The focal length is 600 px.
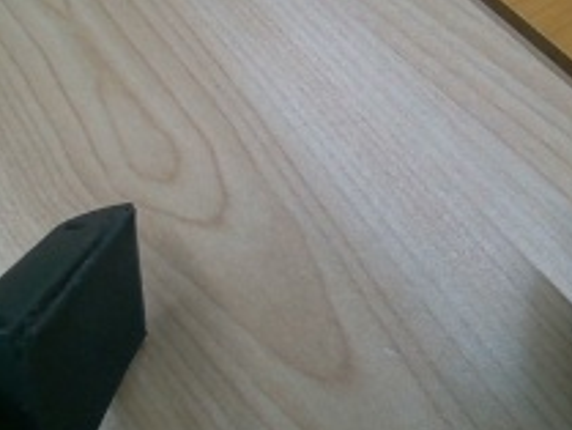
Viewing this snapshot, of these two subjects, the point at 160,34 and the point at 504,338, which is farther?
the point at 160,34

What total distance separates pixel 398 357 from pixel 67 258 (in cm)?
5.6

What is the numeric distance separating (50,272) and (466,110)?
0.088 meters

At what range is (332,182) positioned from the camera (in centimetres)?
11.6

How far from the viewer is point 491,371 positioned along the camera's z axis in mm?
98

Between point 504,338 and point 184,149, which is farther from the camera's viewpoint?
point 184,149

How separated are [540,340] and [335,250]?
0.127 ft

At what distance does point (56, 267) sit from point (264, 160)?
5.5 centimetres

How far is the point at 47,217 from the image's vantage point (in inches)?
4.51

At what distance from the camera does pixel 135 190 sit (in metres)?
0.117

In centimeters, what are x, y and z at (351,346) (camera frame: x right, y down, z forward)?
(1.1, 2.2, 10.1)

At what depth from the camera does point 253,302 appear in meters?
0.105

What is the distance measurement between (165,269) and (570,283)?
0.073 metres

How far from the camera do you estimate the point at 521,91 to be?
12.5 centimetres

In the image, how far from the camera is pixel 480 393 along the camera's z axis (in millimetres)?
97

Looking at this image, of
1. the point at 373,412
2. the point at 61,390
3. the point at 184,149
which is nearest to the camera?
the point at 61,390

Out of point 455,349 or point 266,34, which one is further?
point 266,34

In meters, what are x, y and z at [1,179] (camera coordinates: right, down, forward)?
(-0.056, -0.007, 0.119)

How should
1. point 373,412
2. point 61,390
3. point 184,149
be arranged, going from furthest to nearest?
1. point 184,149
2. point 373,412
3. point 61,390

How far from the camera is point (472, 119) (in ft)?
0.399

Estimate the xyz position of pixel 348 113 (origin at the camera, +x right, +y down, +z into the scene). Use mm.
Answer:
(13, -21, 124)

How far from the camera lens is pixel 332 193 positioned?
11.5cm

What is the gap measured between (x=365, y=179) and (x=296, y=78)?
29 millimetres
